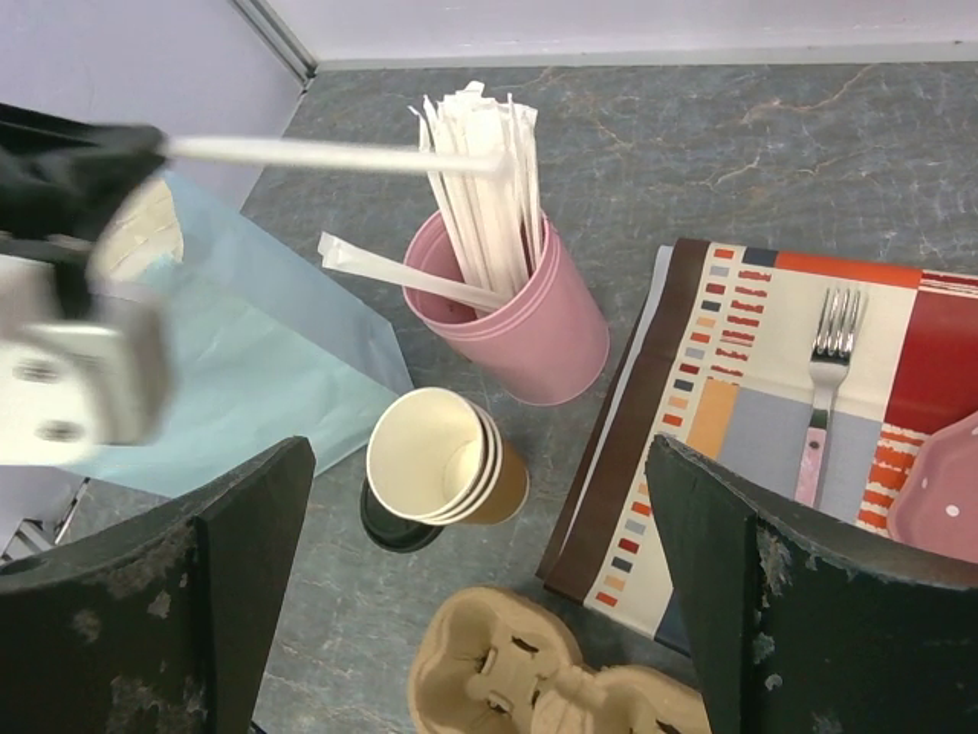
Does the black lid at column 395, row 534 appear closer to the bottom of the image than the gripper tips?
Yep.

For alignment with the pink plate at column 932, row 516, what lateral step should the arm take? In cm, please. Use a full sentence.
The TCP must translate sideways to align with the pink plate at column 932, row 516, by 27.0 cm right.

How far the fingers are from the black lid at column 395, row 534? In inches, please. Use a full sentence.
The distance separating the black lid at column 395, row 534 from the fingertips is 15.0 in.

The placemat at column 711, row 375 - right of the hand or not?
Yep.

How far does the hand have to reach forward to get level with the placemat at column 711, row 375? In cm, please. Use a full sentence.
Depth-wise, along the approach, the placemat at column 711, row 375 lies in front of the fingers by 20.5 cm.

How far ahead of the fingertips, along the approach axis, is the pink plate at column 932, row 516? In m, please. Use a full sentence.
The fingertips would come level with the pink plate at column 932, row 516 after a forward move of 0.080 m.

